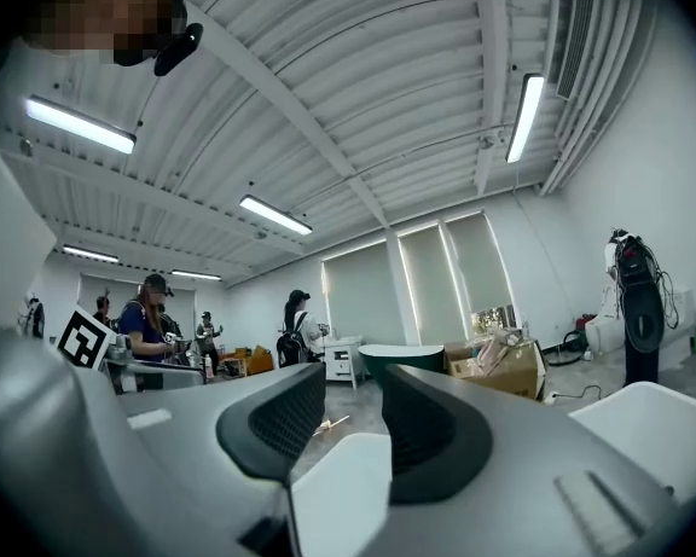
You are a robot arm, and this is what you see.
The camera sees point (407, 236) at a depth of 336.7 centimeters.
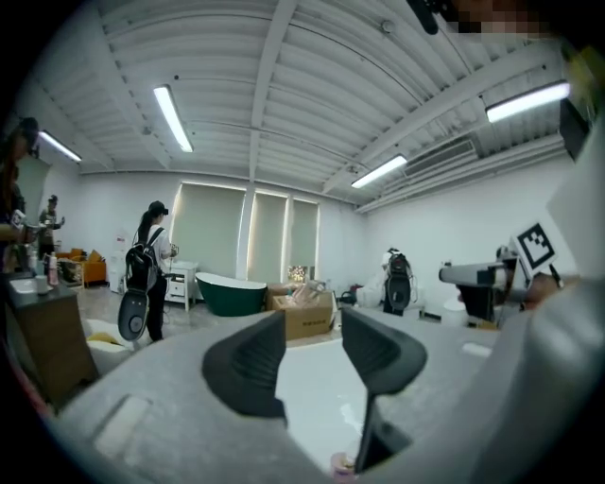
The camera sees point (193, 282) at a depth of 229.4 centimeters.
